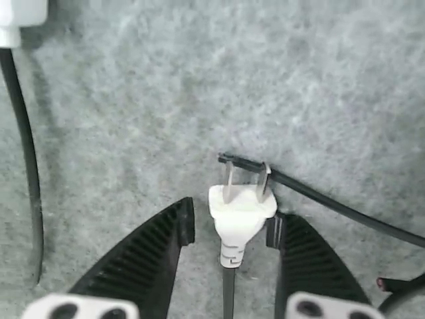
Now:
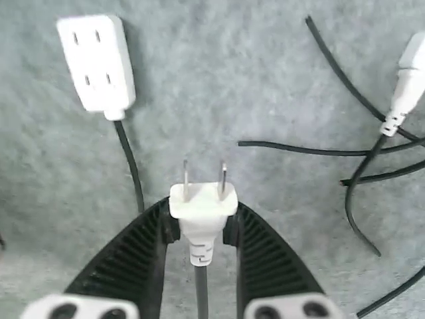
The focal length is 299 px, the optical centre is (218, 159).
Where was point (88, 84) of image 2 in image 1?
out of view
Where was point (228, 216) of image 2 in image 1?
moved
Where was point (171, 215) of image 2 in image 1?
moved
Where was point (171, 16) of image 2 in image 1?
out of view
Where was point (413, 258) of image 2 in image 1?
out of view
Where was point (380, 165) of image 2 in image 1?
out of view
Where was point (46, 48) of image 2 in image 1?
out of view
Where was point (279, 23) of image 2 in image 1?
out of view
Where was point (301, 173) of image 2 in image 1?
hidden
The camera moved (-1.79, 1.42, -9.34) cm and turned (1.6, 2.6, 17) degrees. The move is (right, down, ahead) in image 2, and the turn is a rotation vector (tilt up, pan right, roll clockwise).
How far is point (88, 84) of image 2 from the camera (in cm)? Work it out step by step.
Match in image 1: out of view, so can't triangulate
Estimated depth ≈ 16.9 cm
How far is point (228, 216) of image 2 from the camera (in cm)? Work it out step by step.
Match in image 1: it moved, so can't triangulate
Estimated depth ≈ 12.1 cm
